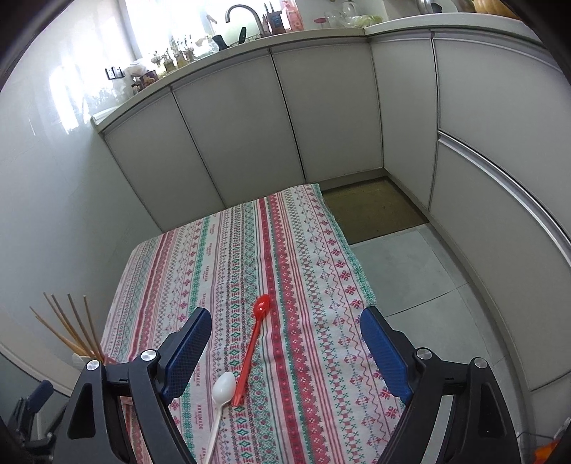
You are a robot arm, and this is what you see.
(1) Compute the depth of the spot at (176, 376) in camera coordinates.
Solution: 67 mm, roughly.
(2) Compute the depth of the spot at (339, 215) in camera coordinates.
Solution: 955 mm, roughly.
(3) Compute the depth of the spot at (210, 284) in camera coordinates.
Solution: 422 mm, roughly.
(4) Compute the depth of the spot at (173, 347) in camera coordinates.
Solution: 76 mm, roughly.
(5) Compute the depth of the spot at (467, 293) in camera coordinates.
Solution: 549 mm, roughly.
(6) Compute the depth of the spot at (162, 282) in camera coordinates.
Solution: 457 mm, roughly.
